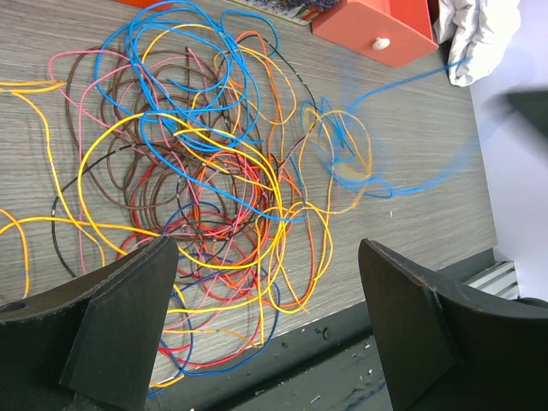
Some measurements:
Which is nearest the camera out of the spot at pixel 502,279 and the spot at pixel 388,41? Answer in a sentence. The spot at pixel 388,41 is closest.
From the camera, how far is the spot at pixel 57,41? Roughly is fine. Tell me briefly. Around 0.24 m.
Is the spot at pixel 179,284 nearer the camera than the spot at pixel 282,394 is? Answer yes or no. yes
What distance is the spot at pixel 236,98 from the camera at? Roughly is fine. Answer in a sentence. The spot at pixel 236,98 sits about 0.30 m away.
